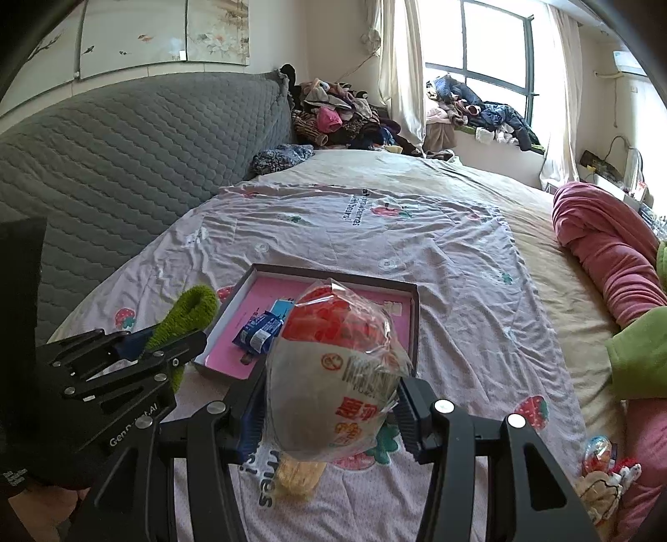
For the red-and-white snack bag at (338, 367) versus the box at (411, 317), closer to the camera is the red-and-white snack bag.
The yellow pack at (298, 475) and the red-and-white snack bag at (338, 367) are 0.209 m apart.
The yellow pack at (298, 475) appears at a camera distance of 0.205 m.
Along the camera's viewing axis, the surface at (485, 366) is 0.314 m out.
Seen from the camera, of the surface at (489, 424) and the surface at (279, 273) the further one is the surface at (279, 273).
